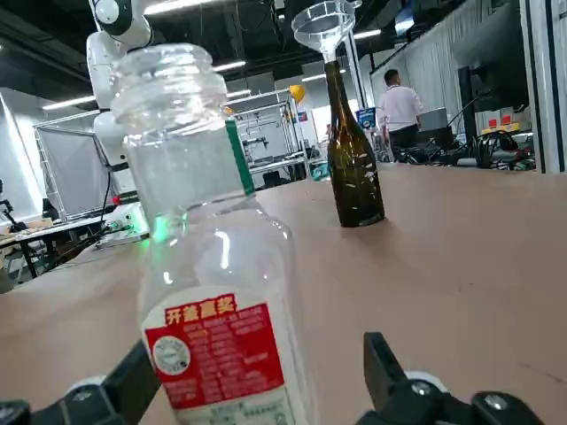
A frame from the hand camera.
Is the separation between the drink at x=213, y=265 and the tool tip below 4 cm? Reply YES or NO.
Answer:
NO
